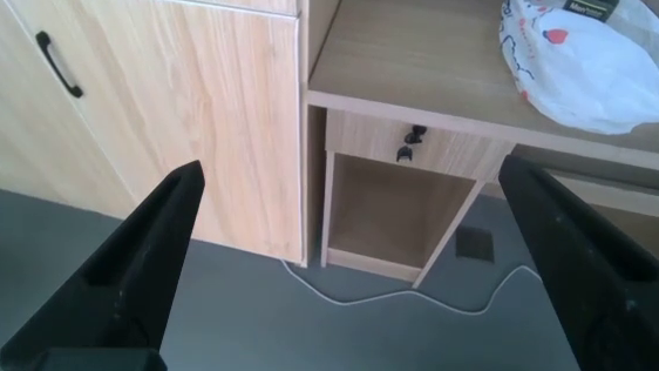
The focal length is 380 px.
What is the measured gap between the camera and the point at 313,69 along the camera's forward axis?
0.58 meters

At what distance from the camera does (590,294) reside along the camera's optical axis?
0.09 meters

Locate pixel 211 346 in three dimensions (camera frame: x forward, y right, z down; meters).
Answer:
(0.961, -0.300, 0.411)

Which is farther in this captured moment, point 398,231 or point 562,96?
point 398,231

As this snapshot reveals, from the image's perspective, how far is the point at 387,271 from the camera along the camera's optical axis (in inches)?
40.96

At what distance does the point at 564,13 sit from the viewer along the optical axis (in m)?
0.50

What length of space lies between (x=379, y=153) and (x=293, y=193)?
0.21 m

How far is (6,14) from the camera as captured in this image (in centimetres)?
54.8

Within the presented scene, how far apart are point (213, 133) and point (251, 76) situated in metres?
0.16

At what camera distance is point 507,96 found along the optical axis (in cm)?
56.1

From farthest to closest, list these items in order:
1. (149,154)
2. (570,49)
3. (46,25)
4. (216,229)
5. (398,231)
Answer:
1. (398,231)
2. (216,229)
3. (149,154)
4. (46,25)
5. (570,49)

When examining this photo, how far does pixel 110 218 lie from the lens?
45.41 inches

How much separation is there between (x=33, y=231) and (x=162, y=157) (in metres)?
0.69

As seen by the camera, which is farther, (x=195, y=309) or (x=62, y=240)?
(x=62, y=240)

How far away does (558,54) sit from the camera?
0.49 meters

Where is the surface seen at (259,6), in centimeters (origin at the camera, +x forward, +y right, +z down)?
(46.3, -8.5, -21.6)

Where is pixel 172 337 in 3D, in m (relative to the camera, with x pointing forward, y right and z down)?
(0.966, -0.402, 0.390)

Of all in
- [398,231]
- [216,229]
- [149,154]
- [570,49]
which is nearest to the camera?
[570,49]

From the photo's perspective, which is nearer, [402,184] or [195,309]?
[195,309]

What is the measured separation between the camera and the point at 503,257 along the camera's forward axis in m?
1.14

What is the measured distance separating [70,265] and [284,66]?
94.4 cm

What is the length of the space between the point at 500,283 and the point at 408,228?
0.32m

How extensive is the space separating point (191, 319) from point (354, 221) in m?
0.50
